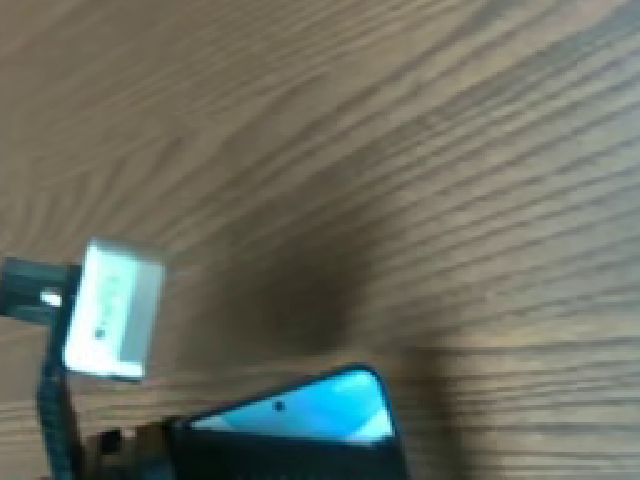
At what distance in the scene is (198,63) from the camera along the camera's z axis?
0.397 m

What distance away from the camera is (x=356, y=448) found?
27.0 cm

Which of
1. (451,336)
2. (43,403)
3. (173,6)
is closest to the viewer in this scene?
(43,403)

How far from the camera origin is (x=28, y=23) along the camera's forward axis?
0.482 meters

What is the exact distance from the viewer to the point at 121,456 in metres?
0.239

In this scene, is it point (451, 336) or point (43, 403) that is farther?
point (451, 336)

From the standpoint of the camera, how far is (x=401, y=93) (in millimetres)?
327

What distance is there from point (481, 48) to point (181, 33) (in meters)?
0.165

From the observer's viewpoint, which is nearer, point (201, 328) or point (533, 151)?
point (533, 151)

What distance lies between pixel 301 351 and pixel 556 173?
148mm

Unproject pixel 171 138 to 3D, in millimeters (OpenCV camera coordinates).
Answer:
(-76, -52, 415)

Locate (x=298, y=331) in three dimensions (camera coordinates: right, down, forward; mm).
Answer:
(-10, 42, 376)

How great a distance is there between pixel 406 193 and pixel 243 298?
0.108m

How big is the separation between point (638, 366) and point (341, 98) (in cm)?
16.0

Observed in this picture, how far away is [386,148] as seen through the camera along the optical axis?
1.099 feet

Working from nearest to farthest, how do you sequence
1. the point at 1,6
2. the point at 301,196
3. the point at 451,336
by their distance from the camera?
the point at 451,336, the point at 301,196, the point at 1,6

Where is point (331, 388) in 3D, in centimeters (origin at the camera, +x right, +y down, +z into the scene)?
(0.4, 5.1, 27.7)

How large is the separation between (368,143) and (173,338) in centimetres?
16.3

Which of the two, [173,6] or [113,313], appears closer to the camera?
[113,313]

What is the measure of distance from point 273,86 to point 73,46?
0.498 ft

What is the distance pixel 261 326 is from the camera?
0.391 meters

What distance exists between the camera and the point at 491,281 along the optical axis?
0.312 m

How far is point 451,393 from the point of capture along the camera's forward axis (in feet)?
1.082
